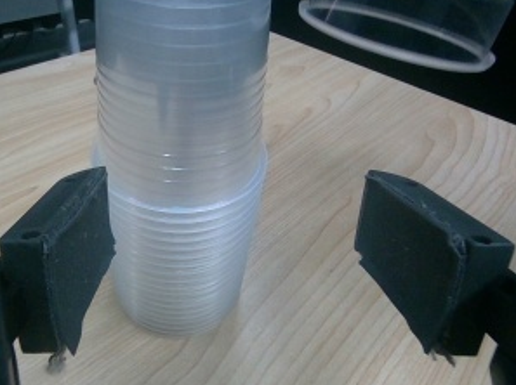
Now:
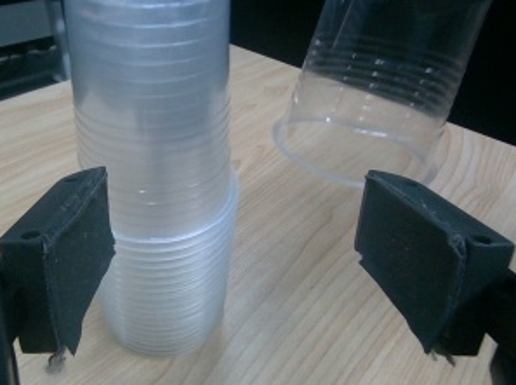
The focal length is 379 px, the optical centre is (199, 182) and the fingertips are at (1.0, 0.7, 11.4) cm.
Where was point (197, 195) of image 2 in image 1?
[224, 163]
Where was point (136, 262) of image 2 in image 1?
[154, 233]
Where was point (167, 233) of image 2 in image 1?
[190, 203]
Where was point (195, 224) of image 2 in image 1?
[221, 195]
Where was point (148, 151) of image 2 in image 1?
[174, 119]
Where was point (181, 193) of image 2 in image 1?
[208, 159]
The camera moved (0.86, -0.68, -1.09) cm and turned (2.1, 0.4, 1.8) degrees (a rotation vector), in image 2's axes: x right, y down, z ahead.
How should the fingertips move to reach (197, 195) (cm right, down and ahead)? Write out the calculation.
Same point in image 1: (224, 163)
Lens distortion: small
Corrected for the turn = (224, 163) rotated by (-2.1, -0.4, -1.8) degrees = (221, 176)
Shift in x = 221 - 197 = 24 px
Pixels from centre = 221 - 199 = 22 px
Depth = (focal length · move right - pixels from centre · move ahead) / shift = (379 · 0.86 - 22 · (-1.09)) / 24 = (325.94 - (-23.98)) / 24 = 349.92 / 24 = 14.6 cm
Right of the camera = (x - centre x) · depth / focal length = (197 - 199) · 14.6 / 379 = -0.1 cm
Down from the camera = (y - centre y) · depth / focal length = (195 - 182) · 14.6 / 379 = 0.5 cm
From the fingertips = (right, down, depth) - fingertips = (-0.1, 0.5, 14.6) - (1.0, 0.7, 11.4) = (-1.1, -0.2, 3.2) cm
Between the fingers? no
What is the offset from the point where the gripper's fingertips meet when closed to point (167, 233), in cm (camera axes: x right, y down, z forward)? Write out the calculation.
Same point in image 1: (190, 203)
Lens distortion: small
Corrected for the turn = (190, 203) rotated by (-2.1, -0.4, -1.8) degrees = (188, 217)
Shift in x = 188 - 167 = 21 px
Pixels from centre = 188 - 199 = -11 px
Depth = (focal length · move right - pixels from centre · move ahead) / shift = (379 · 0.86 - (-11) · (-1.09)) / 21 = (325.94 - 11.99) / 21 = 313.95 / 21 = 14.9 cm
Right of the camera = (x - centre x) · depth / focal length = (167 - 199) · 14.9 / 379 = -1.3 cm
Down from the camera = (y - centre y) · depth / focal length = (233 - 182) · 14.9 / 379 = 2.0 cm
From the fingertips = (right, down, depth) - fingertips = (-1.3, 2.0, 14.9) - (1.0, 0.7, 11.4) = (-2.3, 1.3, 3.5) cm
Between the fingers? no
